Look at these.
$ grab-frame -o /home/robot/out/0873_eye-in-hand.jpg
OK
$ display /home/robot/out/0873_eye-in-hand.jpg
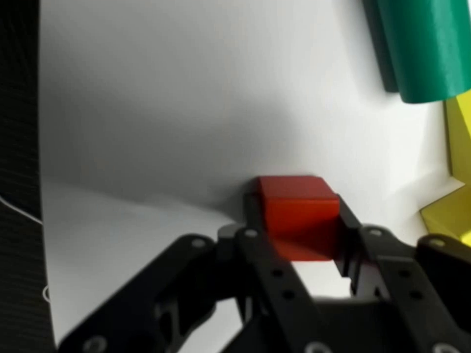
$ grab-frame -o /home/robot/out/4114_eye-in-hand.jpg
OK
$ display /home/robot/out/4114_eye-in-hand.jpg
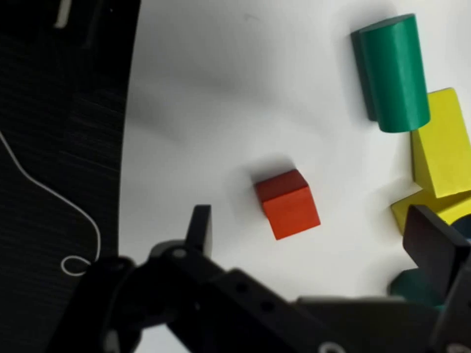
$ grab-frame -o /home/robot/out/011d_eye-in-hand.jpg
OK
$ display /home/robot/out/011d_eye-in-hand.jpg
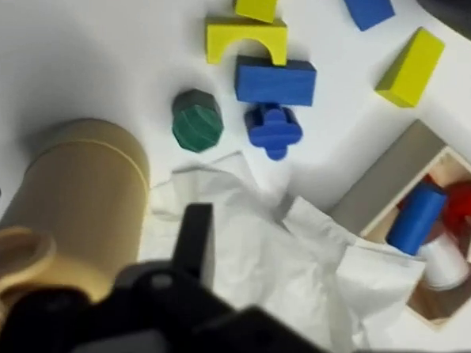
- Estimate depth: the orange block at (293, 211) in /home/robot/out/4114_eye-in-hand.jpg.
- 8.8 inches.
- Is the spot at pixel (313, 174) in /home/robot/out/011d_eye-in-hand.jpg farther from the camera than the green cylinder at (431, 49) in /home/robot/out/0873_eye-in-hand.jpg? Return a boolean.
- True
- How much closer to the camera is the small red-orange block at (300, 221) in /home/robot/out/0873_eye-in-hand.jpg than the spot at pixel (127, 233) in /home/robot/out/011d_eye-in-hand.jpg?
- 9.2 inches.
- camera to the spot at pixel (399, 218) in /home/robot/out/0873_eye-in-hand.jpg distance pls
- 7.7 inches.
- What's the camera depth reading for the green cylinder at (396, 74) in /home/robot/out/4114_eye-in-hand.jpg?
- 8.0 inches.
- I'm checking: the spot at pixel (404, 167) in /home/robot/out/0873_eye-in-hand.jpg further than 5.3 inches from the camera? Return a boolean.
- True
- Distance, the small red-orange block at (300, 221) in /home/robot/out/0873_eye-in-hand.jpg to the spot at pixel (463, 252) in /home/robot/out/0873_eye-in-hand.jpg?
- 2.2 inches.
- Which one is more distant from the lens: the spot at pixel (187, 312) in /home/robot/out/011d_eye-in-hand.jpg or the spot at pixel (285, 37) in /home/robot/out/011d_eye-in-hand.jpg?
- The spot at pixel (285, 37) in /home/robot/out/011d_eye-in-hand.jpg.
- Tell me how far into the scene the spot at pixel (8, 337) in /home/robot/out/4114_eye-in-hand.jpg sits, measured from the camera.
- 43.8 inches.
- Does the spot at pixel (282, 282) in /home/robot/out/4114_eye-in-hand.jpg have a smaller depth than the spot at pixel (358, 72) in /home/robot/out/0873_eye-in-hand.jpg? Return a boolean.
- False
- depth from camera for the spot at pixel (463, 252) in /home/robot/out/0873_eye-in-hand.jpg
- 4.6 inches.
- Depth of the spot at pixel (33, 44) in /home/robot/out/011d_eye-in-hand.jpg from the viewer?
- 18.0 inches.
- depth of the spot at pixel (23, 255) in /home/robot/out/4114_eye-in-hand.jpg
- 39.4 inches.
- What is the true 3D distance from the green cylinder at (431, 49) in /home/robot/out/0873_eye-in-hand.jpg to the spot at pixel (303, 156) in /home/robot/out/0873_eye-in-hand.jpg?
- 2.7 inches.
